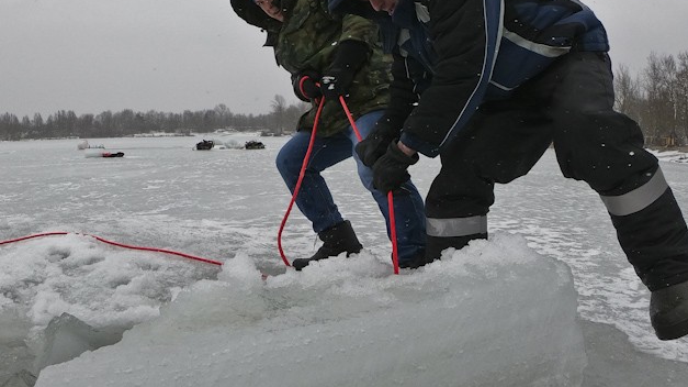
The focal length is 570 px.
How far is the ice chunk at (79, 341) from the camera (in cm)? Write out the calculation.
Endpoints: (36, 360), (127, 326)
Real size ≈ 28.4 cm
Apparent size = √((127 - 36)² + (360 - 326)²) = 97 px
Depth = focal length × real size / apparent size = 570 × 28.4 / 97 = 166.9 cm
